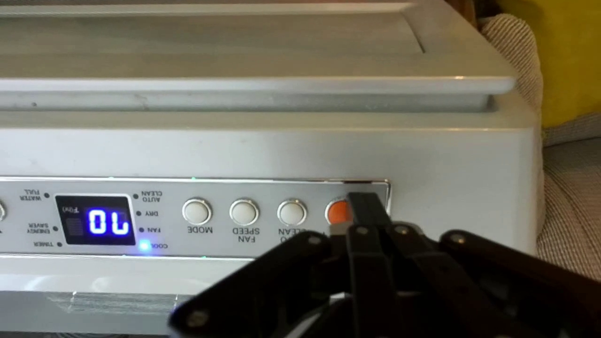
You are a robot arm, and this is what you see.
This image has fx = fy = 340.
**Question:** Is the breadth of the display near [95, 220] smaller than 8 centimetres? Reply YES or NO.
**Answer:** YES

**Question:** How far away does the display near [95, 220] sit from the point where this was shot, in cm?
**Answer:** I'd estimate 19.1 centimetres.

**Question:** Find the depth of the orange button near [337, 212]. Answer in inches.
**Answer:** Roughly 7.2 inches.

